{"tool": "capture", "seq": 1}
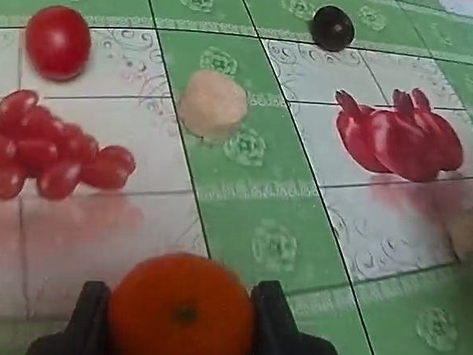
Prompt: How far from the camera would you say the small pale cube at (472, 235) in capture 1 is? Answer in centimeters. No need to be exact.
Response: Relative to the camera, the small pale cube at (472, 235) in capture 1 sits at a depth of 22 centimeters.

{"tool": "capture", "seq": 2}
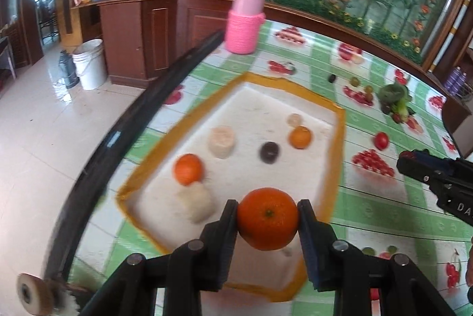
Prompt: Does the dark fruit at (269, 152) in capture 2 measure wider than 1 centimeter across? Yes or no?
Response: yes

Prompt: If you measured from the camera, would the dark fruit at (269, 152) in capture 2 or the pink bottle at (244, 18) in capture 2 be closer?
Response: Between the dark fruit at (269, 152) in capture 2 and the pink bottle at (244, 18) in capture 2, the one closer to the camera is the dark fruit.

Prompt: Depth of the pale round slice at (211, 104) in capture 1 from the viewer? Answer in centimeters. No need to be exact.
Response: The pale round slice at (211, 104) in capture 1 appears at a camera distance of 20 centimeters.

